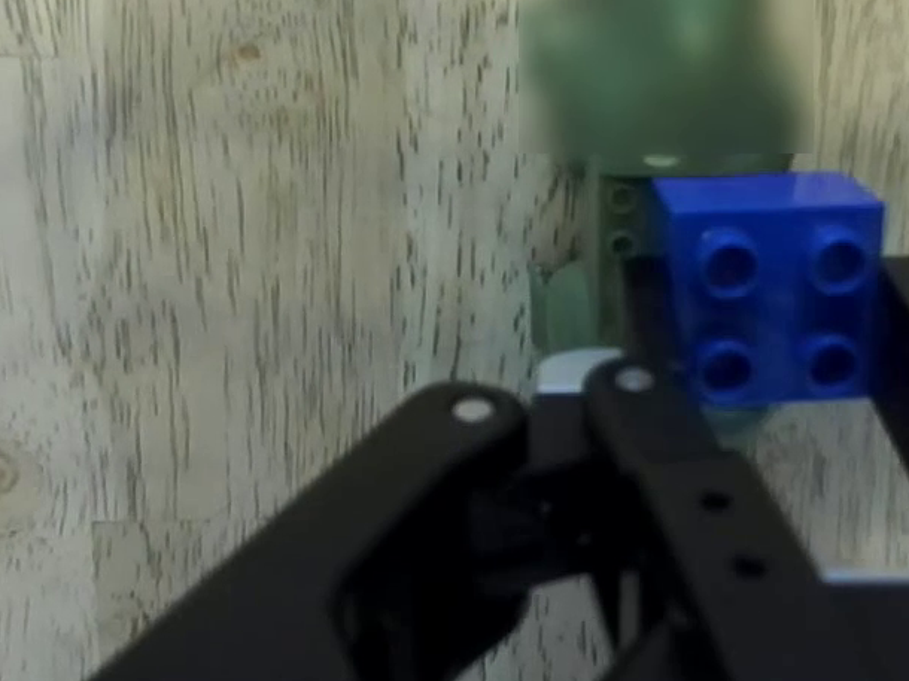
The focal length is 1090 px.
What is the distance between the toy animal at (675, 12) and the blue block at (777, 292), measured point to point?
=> 46 mm
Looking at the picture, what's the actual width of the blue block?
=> 31 mm
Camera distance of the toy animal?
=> 169 mm
